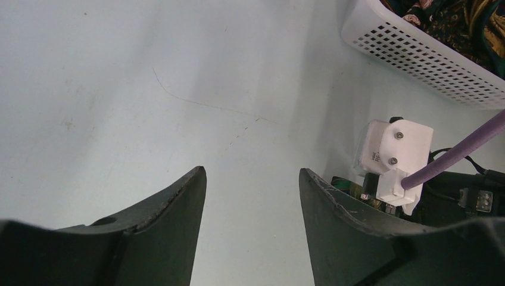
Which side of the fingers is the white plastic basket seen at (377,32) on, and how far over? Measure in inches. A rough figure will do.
6 in to the right

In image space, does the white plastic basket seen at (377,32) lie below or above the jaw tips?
above

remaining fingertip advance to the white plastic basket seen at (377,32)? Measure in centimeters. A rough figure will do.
about 24 cm

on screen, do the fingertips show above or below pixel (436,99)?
below

